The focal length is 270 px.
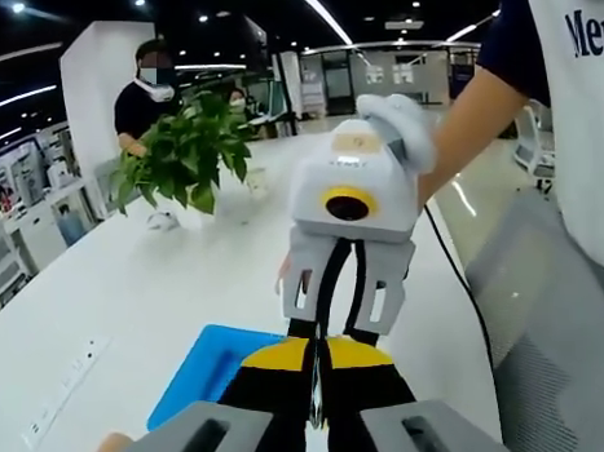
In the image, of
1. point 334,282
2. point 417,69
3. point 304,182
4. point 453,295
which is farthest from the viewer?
point 417,69

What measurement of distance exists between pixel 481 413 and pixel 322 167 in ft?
0.981

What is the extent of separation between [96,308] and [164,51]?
1.391 meters

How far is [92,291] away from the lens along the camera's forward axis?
1.635 feet

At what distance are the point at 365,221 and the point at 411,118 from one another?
65 mm

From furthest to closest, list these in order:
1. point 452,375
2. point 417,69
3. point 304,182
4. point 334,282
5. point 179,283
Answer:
point 417,69 → point 179,283 → point 452,375 → point 334,282 → point 304,182

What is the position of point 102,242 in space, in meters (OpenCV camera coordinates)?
(-0.670, 0.062, 0.737)

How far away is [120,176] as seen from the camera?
0.553m

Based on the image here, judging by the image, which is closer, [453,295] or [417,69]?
[453,295]

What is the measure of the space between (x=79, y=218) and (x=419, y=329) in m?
3.426

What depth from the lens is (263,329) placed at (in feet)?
1.223

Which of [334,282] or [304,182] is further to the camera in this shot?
[334,282]

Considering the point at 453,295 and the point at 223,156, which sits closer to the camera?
the point at 453,295

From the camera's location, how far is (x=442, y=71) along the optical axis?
471.6 cm

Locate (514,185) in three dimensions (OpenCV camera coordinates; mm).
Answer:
(2253, -411, 2236)

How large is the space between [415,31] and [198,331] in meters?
6.490

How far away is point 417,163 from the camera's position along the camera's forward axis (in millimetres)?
142

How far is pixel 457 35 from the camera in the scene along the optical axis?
13.667ft

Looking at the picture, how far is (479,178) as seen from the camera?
2534mm

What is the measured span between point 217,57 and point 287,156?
16.359 feet

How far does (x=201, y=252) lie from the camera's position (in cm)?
59.6

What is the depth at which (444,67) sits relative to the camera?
4.658 m

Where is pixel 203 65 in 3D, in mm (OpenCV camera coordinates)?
(-2098, -3328, 4715)
